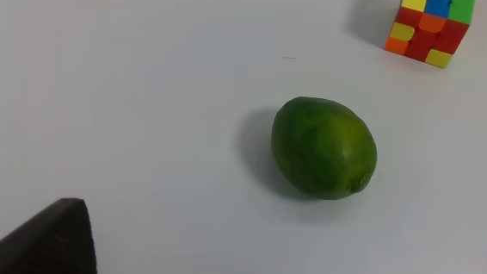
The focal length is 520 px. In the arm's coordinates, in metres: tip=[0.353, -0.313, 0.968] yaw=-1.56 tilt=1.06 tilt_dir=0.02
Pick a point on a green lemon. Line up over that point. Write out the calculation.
Green lemon: pixel (324, 147)
Where the gripper would land: below the picture
Error right in the picture: about 0.020 m
Error up in the picture: about 0.102 m
Picture right, in the arm's axes = (cos(yaw), sin(yaw)) = (cos(-1.56), sin(-1.56)) = (0.011, -1.000)
Picture up, in the arm's axes = (-sin(yaw), cos(yaw)) = (1.000, 0.011)
Move = error right * picture right + error up * picture up = 0.020 * (0.011, -1.000) + 0.102 * (1.000, 0.011) = (0.102, -0.019) m
New position = tip + move = (0.353, -0.313) + (0.102, -0.019) = (0.455, -0.332) m
Length of the move = sqrt(0.102^2 + (-0.019)^2) = 0.104 m
Lined up already (within 0.02 m)? 0.104 >= 0.02, so no
